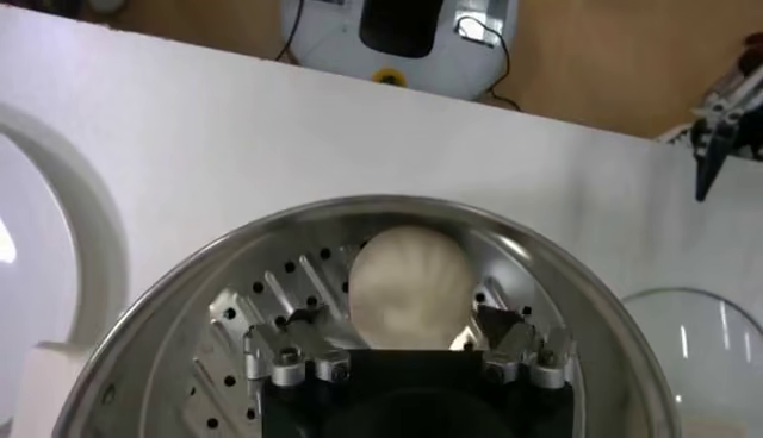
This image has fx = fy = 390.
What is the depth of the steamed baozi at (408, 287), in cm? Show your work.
Physical size ≈ 7.2 cm
Edge pixels: (348, 287), (475, 287)
Size in pixels = 475 - 348 = 127 px
Depth = focal length * physical size / size in pixels = 390 * 7.2 / 127 = 22.1 cm
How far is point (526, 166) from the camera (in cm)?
40.7
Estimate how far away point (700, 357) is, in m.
0.434
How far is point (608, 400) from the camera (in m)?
0.235
